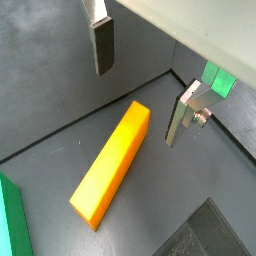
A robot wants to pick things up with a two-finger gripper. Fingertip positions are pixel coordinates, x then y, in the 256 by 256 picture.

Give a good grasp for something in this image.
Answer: [[97, 145], [141, 175]]

